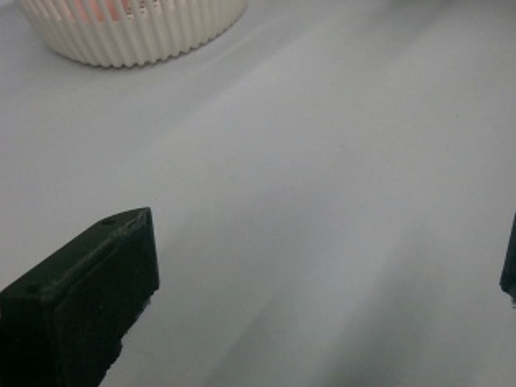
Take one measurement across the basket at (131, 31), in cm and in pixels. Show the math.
Actual size: about 10.8 cm
Edges: (38, 33), (221, 33)
Size in the image = 221 - 38 = 183 px
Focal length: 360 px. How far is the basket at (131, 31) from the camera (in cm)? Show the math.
Distance = focal length * actual size / size in the image = 360 * 10.8 / 183 = 21.2 cm
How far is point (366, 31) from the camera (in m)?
0.26
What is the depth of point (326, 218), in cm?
16.2
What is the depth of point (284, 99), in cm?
21.0
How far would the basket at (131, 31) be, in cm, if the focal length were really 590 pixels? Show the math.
Distance = focal length * actual size / size in the image = 590 * 10.8 / 183 = 34.8 cm
